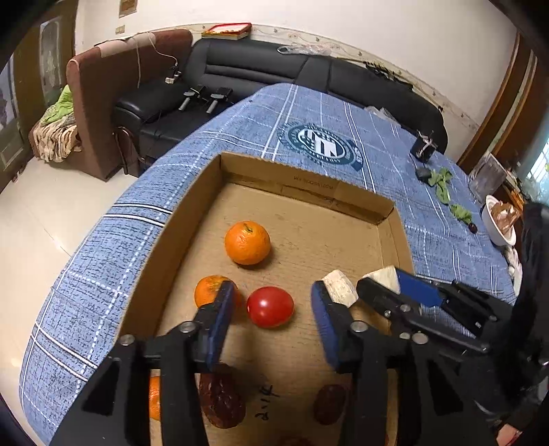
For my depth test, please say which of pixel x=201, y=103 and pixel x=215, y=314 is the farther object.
pixel x=201, y=103
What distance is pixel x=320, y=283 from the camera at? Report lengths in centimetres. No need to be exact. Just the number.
12
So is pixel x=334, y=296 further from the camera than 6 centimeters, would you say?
Yes.
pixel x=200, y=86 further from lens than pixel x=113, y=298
Yes.
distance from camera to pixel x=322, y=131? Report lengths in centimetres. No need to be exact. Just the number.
36
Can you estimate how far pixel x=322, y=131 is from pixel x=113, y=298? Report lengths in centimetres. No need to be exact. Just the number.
40
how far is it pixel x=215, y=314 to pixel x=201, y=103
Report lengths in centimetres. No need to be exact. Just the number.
134
